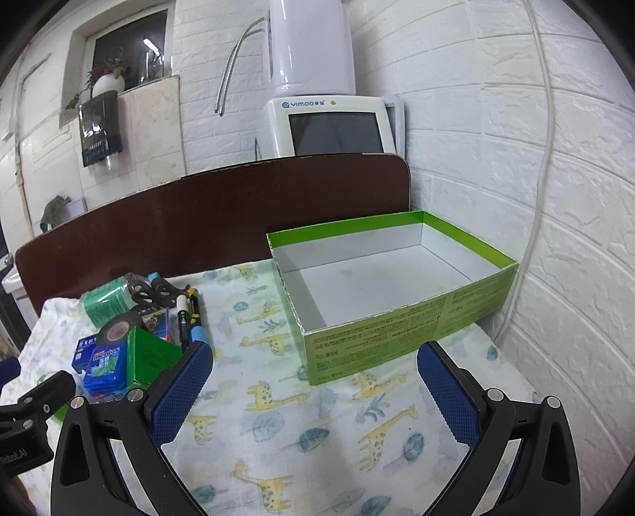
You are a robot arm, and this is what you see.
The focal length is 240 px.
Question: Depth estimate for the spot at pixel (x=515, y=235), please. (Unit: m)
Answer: around 0.223 m

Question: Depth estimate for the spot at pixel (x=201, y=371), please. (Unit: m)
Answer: around 0.091 m

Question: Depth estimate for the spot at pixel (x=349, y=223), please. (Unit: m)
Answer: around 0.361 m

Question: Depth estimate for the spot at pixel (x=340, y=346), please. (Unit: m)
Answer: around 0.181 m

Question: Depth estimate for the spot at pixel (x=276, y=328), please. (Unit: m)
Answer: around 0.269 m

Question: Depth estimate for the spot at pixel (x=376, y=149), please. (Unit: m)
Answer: around 0.383 m

